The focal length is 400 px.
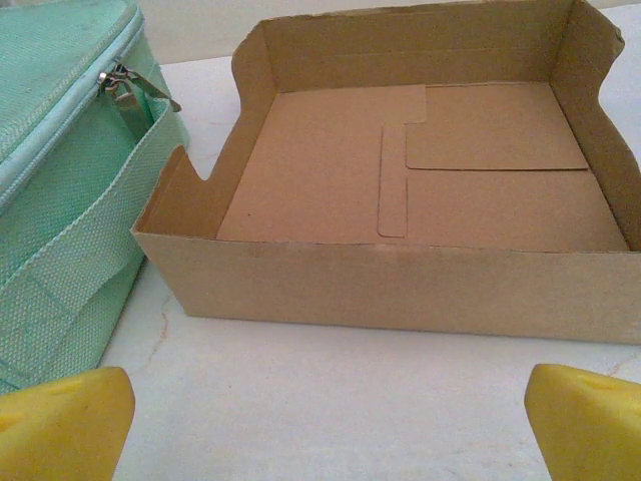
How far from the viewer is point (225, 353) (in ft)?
0.562

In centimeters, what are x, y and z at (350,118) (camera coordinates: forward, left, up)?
(27.5, -2.0, 8.5)

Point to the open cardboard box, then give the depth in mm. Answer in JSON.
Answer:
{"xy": [421, 190], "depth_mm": 221}

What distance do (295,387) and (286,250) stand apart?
6.1 cm

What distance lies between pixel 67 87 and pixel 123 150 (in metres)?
0.035

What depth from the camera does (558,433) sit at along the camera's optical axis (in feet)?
0.268

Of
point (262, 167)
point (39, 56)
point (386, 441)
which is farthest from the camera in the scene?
point (262, 167)

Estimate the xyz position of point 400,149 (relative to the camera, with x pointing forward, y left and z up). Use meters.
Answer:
(0.246, -0.049, 0.056)

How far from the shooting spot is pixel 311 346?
6.65 inches

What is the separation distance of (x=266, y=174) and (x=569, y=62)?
205mm

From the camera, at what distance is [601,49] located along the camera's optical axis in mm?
216

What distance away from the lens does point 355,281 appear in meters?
0.141

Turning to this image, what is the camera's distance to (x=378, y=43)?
0.905 feet

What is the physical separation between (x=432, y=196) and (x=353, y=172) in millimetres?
50

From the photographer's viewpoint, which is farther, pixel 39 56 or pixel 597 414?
pixel 39 56

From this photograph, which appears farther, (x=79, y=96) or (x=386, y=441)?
(x=79, y=96)

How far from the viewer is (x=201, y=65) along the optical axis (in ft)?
1.226

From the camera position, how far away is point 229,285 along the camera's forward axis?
15.6 centimetres
